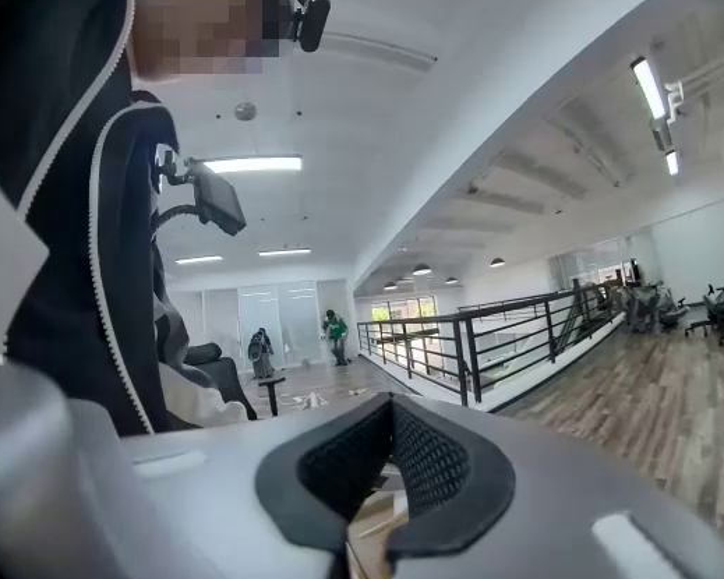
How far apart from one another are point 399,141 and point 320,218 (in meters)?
3.038

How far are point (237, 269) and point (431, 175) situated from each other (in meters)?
5.691

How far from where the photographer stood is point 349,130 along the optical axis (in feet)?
8.393

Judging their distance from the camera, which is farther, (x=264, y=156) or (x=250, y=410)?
(x=264, y=156)

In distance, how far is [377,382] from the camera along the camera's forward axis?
3.345 metres

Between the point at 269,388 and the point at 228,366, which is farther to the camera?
the point at 228,366

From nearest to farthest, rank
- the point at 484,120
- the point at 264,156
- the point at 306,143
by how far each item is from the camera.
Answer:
the point at 484,120
the point at 264,156
the point at 306,143

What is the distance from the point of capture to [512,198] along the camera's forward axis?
14.591 feet

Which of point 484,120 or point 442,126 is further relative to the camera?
point 442,126

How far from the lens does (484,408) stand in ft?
5.273

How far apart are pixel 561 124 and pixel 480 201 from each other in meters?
2.611

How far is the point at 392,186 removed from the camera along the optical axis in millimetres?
2830

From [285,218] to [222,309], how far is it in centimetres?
311.2

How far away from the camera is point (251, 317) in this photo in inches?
221.76

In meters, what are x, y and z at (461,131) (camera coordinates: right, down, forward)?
(0.735, -1.250, 1.304)

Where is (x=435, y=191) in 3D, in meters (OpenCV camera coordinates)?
(0.658, -0.904, 1.749)

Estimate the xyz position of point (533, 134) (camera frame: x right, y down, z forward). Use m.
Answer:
(2.584, -2.476, 2.177)

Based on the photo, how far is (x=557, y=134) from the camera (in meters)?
2.011

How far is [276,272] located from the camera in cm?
585.3

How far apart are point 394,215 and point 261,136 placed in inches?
86.17

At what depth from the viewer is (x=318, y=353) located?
5.839 meters

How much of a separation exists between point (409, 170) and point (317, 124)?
1424mm

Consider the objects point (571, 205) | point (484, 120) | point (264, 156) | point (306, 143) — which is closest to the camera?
point (484, 120)
